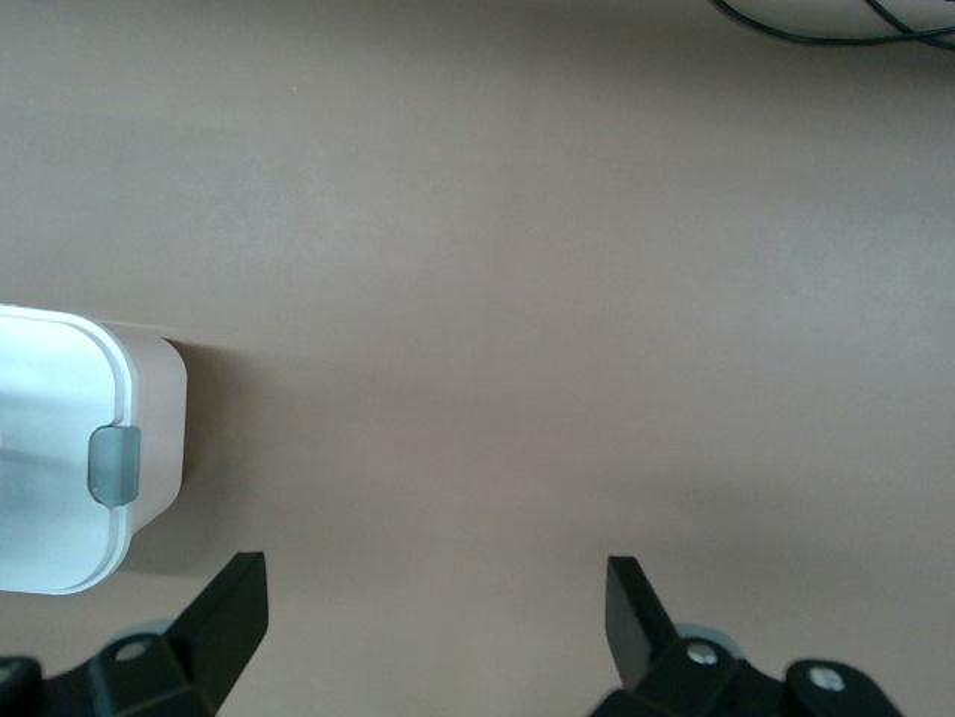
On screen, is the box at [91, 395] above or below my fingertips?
The box at [91, 395] appears above the fingertips in the picture.

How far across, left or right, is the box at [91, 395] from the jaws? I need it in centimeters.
30.0 centimeters left, approximately.

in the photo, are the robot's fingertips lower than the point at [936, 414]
Yes.

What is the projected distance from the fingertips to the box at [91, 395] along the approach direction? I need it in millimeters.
Around 302 millimeters to go.

